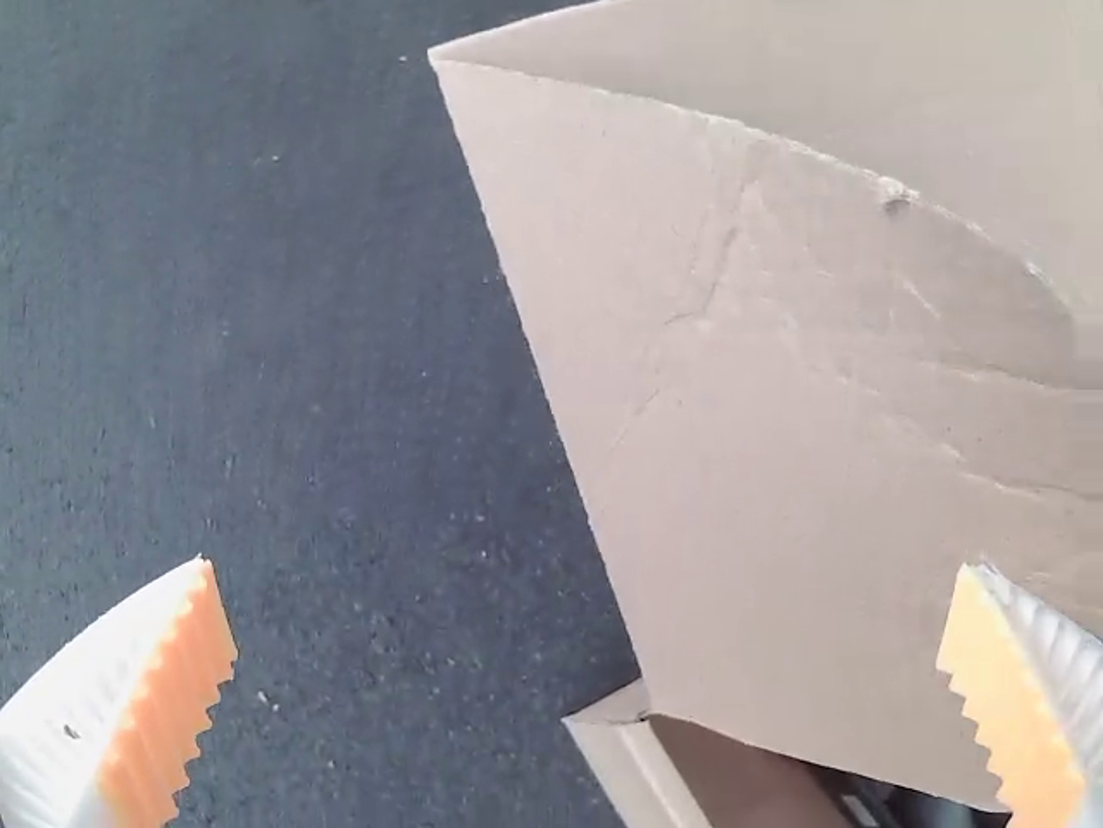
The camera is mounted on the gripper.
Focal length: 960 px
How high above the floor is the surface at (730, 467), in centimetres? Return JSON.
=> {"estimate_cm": 11.4}
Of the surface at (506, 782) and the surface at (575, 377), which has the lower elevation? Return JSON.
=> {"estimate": "surface at (506, 782)"}
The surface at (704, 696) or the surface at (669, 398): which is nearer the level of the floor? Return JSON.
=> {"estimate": "surface at (704, 696)"}
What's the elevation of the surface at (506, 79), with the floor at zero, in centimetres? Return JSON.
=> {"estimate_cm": 13.6}
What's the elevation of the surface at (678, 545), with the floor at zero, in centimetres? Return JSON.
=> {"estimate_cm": 10.0}
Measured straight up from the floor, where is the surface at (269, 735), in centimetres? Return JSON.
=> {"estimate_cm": 0.0}
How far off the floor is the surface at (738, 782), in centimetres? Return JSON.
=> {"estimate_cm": 8.5}
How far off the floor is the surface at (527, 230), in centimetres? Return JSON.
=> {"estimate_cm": 12.1}
